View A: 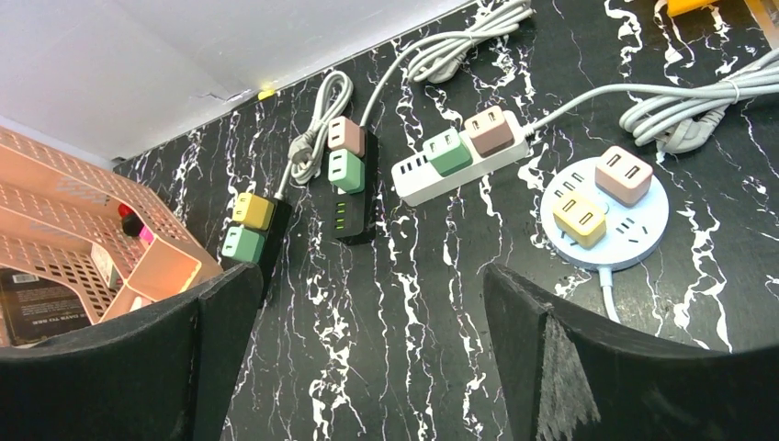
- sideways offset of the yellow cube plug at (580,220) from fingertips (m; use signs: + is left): -0.17
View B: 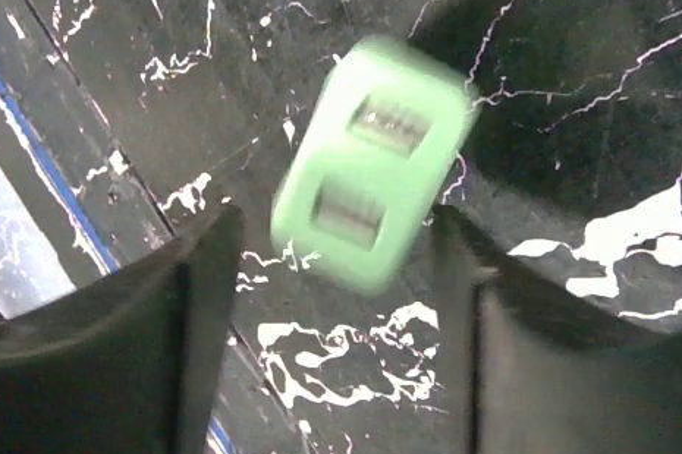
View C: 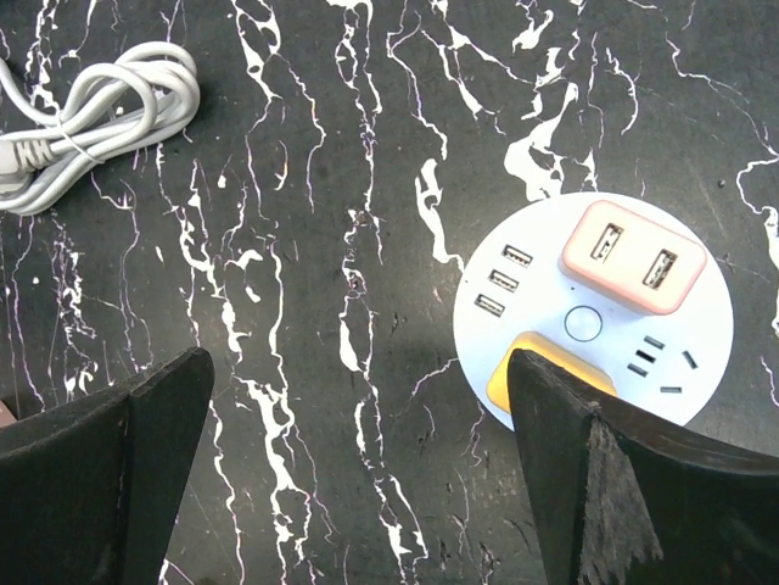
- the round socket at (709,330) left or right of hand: right
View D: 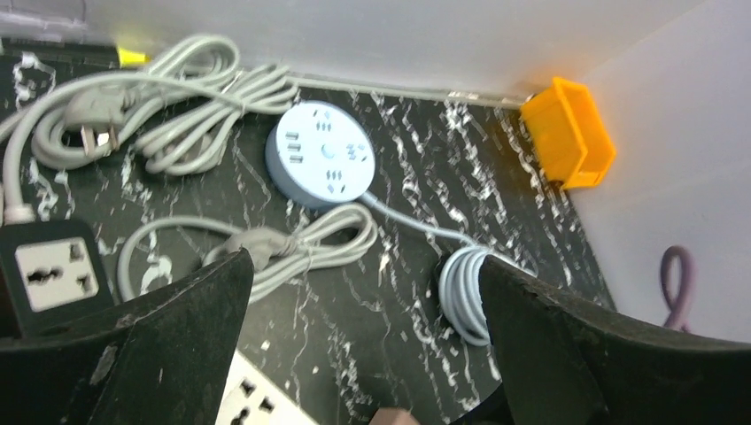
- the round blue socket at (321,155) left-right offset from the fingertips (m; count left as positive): +0.04
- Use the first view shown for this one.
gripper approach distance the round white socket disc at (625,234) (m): 0.14
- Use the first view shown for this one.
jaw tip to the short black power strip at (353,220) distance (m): 0.35
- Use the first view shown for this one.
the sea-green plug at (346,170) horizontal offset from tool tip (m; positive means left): +0.04
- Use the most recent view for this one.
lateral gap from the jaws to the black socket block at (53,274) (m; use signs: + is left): +0.17
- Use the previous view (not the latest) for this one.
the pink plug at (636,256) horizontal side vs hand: right
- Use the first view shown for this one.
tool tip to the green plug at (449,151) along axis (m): 0.24
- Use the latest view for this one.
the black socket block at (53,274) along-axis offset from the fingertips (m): 0.03
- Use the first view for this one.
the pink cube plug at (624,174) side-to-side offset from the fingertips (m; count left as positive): -0.21
